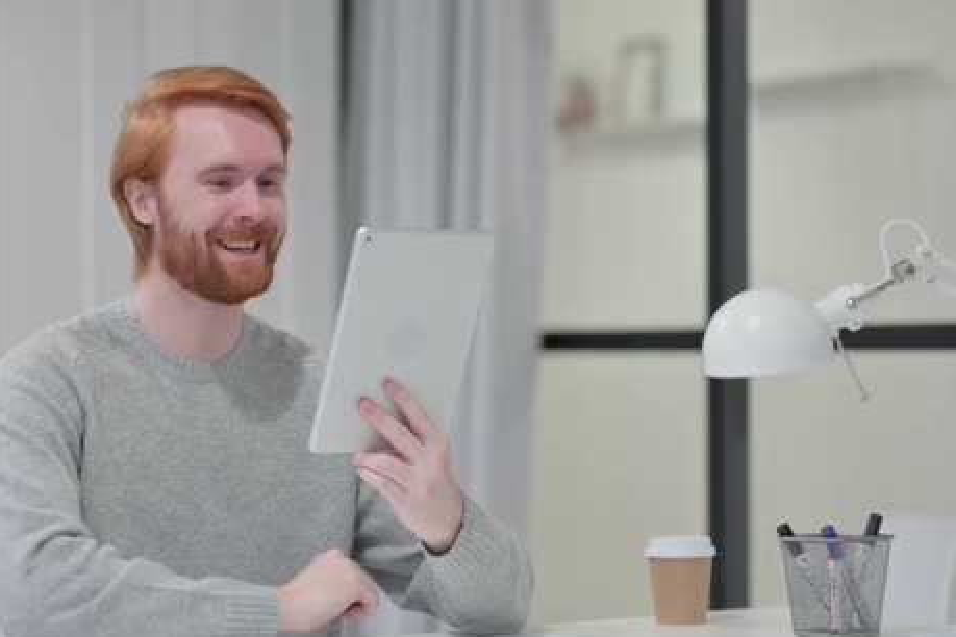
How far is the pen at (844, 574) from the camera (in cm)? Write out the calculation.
Edges: (832, 525), (838, 636)
Physical span parallel to the image plane ≈ 13.0 cm
Span in pixels = √((838 - 832)² + (636 - 525)²) = 111 px
Focal length ≈ 1980 px
Depth = focal length · physical span / span in pixels = 1980 · 13.0 / 111 = 231.9 cm
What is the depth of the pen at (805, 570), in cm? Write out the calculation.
Edges: (779, 524), (828, 607)
Physical span parallel to the image plane ≈ 11.3 cm
Span in pixels = √((828 - 779)² + (607 - 524)²) = 96 px
Depth = focal length · physical span / span in pixels = 1980 · 11.3 / 96 = 233.1 cm
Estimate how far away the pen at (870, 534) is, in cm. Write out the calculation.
Edges: (876, 512), (862, 567)
Physical span parallel to the image plane ≈ 6.5 cm
Span in pixels = √((876 - 862)² + (567 - 512)²) = 57 px
Depth = focal length · physical span / span in pixels = 1980 · 6.5 / 57 = 225.8 cm
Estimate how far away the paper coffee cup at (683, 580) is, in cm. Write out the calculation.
Edges: (679, 535), (679, 625)
Physical span parallel to the image plane ≈ 11.3 cm
Span in pixels = 625 - 535 = 90 px
Depth = focal length · physical span / span in pixels = 1980 · 11.3 / 90 = 248.6 cm
